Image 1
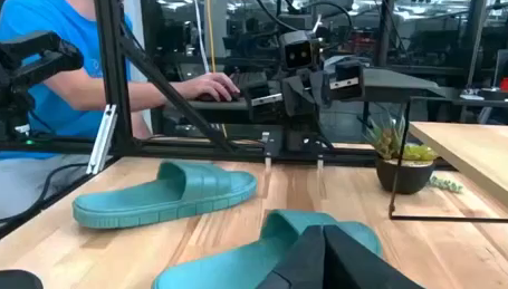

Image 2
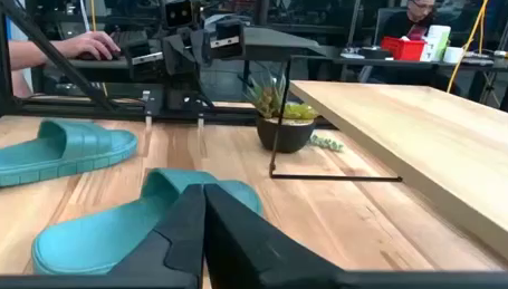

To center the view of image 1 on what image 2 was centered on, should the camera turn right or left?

Right.

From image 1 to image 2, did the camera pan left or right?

Right.

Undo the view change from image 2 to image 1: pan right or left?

Right.

